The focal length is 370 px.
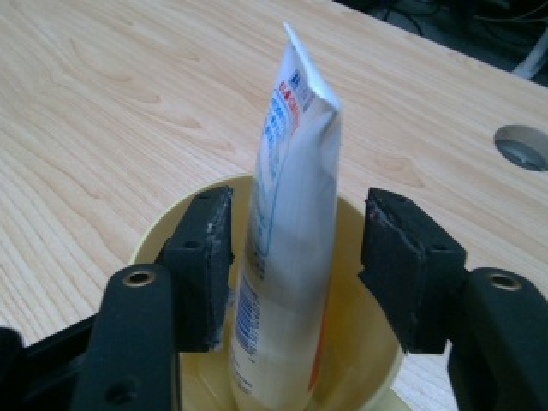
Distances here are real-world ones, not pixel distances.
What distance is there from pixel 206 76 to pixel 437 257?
11.83 inches

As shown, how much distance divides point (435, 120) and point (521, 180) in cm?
7.7

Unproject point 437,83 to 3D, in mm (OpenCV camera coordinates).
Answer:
(144, -108, 329)

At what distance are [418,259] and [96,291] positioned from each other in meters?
0.195

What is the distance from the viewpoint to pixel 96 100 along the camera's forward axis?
1.020 feet

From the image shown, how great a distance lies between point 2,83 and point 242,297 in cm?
35.1

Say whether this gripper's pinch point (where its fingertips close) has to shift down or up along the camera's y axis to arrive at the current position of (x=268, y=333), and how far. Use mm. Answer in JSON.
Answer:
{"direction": "down", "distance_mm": 25}

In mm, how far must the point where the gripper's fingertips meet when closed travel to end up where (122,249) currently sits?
156

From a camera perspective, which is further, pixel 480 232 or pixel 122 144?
pixel 122 144

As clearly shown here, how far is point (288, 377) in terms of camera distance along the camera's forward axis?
0.100m

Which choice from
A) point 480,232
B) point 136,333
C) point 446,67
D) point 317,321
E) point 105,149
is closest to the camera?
point 136,333

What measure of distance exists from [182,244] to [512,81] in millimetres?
363

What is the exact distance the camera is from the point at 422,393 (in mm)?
187

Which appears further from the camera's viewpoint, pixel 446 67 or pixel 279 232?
pixel 446 67

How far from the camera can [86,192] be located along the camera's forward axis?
0.834 ft

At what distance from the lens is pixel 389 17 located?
156.7 cm

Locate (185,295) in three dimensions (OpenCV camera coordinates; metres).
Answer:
(-0.018, 0.018, 0.076)

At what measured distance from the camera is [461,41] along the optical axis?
1.485 meters

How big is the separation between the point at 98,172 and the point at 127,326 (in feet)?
0.772

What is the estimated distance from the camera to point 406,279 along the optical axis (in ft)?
0.262

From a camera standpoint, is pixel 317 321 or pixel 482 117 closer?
pixel 317 321

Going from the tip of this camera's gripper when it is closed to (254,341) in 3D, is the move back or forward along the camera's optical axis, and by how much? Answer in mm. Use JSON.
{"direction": "back", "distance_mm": 17}

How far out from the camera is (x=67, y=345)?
0.065 m

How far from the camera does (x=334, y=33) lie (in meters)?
0.373

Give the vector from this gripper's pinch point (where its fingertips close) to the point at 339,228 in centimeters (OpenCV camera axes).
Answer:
(1.5, 0.1, 1.4)

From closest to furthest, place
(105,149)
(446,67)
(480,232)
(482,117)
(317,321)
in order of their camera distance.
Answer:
(317,321), (480,232), (105,149), (482,117), (446,67)

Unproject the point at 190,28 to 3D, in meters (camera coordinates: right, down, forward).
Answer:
(-0.084, -0.180, 0.375)
